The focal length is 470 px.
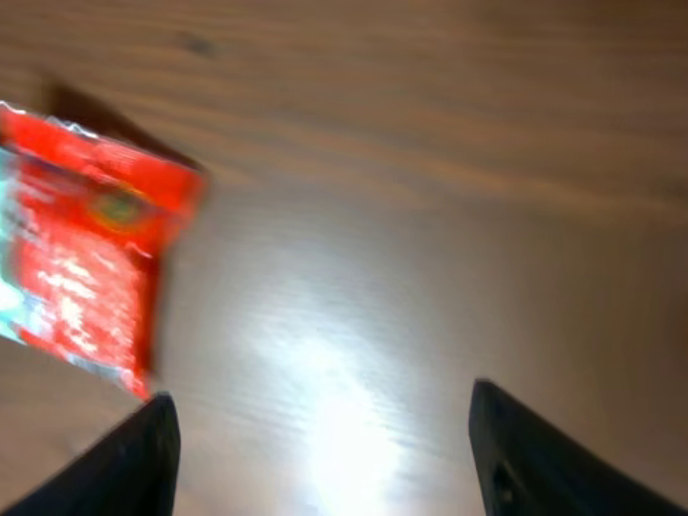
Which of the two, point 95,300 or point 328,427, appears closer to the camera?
point 95,300

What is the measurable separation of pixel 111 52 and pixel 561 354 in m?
0.31

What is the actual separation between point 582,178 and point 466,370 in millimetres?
122

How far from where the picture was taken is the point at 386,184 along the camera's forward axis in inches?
10.06

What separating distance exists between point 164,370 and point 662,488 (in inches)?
12.37

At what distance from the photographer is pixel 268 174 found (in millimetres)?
264

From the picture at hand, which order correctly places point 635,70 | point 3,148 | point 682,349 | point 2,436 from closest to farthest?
point 635,70, point 682,349, point 3,148, point 2,436

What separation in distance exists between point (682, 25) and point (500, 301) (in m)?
0.15

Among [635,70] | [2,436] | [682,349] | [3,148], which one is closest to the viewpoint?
[635,70]

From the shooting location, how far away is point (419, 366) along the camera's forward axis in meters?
0.28

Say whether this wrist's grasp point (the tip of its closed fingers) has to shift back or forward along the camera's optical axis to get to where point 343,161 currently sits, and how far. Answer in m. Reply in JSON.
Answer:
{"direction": "forward", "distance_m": 0.161}

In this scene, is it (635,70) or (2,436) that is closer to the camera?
(635,70)

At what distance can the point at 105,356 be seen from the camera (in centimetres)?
28.0

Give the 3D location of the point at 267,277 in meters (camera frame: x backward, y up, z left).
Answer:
(-0.281, -0.012, 0.047)

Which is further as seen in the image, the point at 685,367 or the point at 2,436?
the point at 2,436

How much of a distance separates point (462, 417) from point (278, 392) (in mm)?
116

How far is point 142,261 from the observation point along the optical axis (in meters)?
0.26

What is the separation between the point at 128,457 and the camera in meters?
0.07

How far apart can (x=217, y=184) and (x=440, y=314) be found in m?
0.15

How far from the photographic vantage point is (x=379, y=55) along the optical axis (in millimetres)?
238

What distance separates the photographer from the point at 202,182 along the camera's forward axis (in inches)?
10.66

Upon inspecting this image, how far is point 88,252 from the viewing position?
253mm

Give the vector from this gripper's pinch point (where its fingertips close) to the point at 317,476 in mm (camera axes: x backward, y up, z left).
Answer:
(-221, -114, 12)

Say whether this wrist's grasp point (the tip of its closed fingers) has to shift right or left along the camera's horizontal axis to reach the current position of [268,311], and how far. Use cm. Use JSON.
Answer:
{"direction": "left", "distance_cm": 4.0}

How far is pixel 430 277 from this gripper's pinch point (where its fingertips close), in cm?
18.1

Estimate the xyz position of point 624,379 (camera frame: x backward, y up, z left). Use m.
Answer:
(-0.265, -0.067, -0.154)

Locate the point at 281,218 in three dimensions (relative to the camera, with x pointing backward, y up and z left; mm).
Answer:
(-270, 23, 37)
